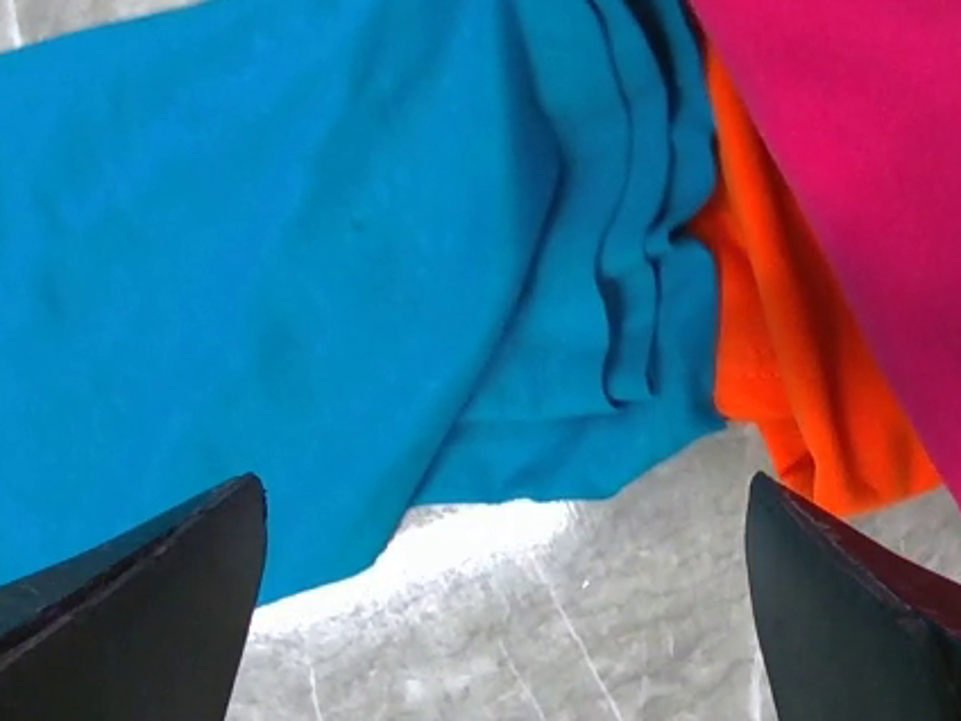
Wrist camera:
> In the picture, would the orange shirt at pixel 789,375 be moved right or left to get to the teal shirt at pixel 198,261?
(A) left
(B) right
(A) left
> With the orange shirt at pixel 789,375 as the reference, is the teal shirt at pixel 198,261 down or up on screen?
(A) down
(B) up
(B) up
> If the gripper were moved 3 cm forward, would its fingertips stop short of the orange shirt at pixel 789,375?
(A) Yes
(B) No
(A) Yes
